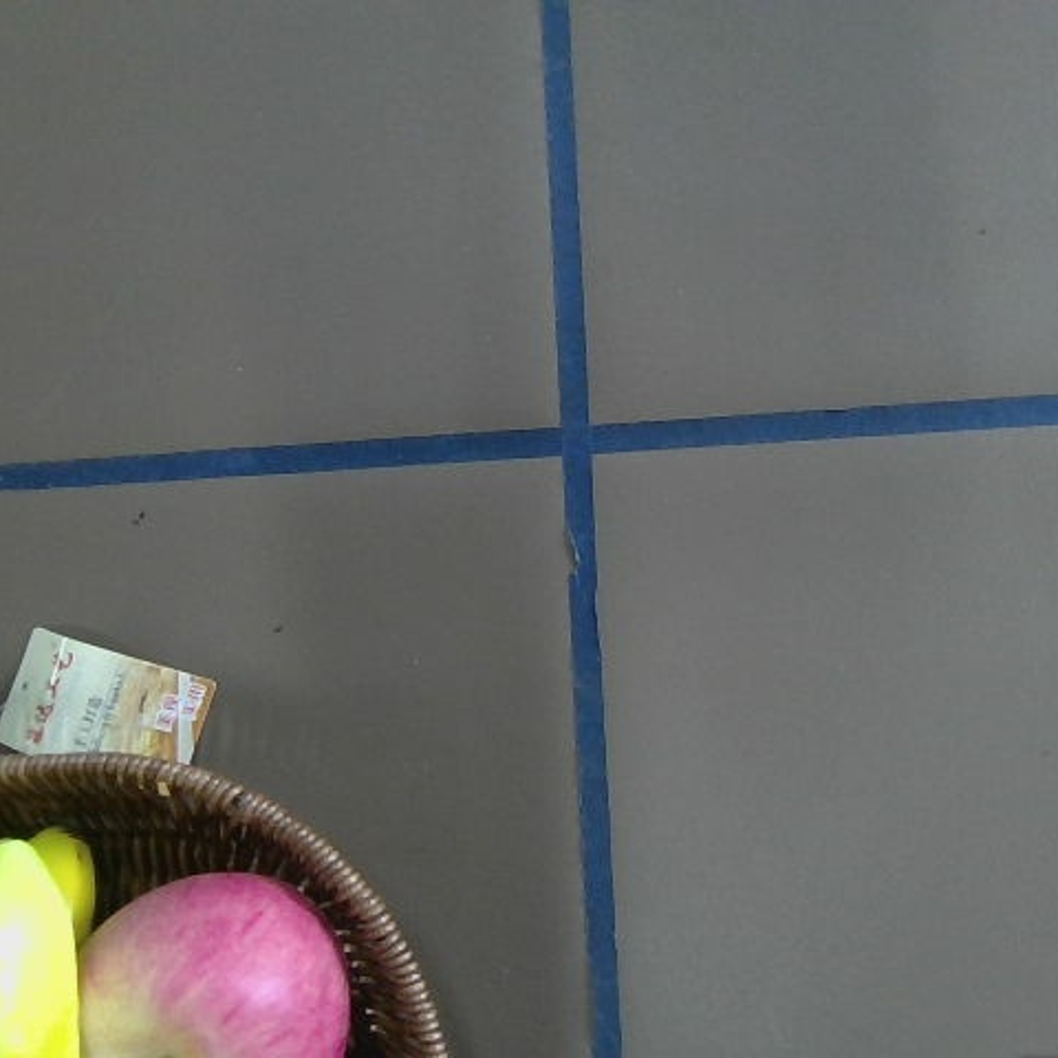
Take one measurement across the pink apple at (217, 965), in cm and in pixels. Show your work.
Physical size ≈ 7.3 cm
Edge pixels: (80, 965), (344, 965)
Size in pixels = 344 − 80 = 264 px
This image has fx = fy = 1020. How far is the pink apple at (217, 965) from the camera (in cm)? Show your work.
Depth = focal length × physical size / size in pixels = 1020 × 7.3 / 264 = 28.2 cm
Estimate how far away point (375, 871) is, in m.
0.357
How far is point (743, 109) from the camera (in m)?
0.348
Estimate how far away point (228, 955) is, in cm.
28.4
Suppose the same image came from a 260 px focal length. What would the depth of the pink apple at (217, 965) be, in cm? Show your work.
Depth = focal length × physical size / size in pixels = 260 × 7.3 / 264 = 7.2 cm
